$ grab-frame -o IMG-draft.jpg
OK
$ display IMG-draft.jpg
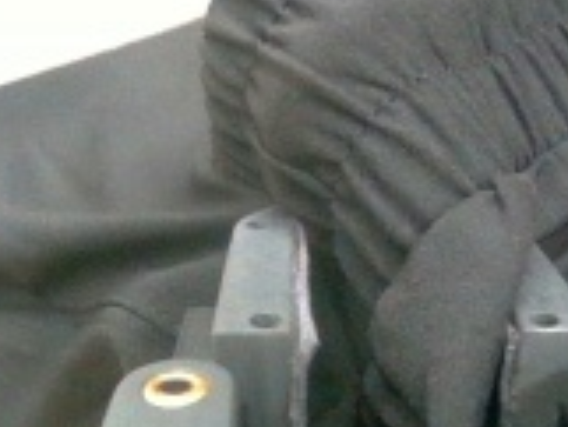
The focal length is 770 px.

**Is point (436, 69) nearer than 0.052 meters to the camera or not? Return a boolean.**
False

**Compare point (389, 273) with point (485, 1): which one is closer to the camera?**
Point (389, 273).

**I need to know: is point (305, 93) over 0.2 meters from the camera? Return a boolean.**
False

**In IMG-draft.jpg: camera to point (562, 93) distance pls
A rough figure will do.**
0.12 meters.

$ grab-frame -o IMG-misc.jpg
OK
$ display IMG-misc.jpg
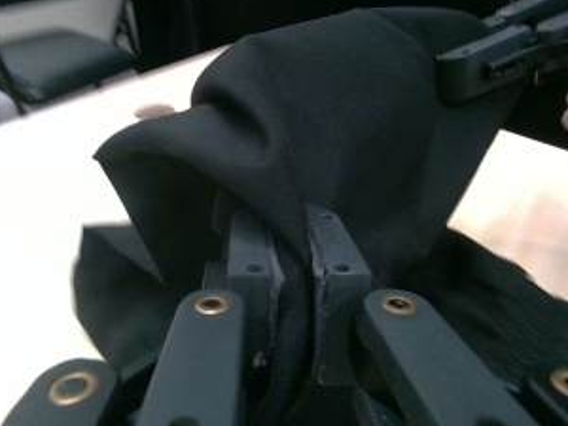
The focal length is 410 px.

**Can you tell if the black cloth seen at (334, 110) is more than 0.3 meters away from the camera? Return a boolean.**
False

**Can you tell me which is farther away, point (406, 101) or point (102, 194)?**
Point (102, 194).

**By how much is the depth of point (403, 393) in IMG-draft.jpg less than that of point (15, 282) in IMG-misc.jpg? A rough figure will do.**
0.18 meters.

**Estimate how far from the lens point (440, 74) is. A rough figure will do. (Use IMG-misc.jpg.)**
0.20 meters.

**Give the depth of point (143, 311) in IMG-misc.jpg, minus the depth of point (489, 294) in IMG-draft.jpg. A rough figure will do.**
0.17 meters.

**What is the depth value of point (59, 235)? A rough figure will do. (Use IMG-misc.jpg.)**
0.30 meters.

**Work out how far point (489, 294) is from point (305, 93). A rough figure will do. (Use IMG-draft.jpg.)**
0.04 meters.

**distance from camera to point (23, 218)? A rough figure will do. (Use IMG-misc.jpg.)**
0.31 meters.

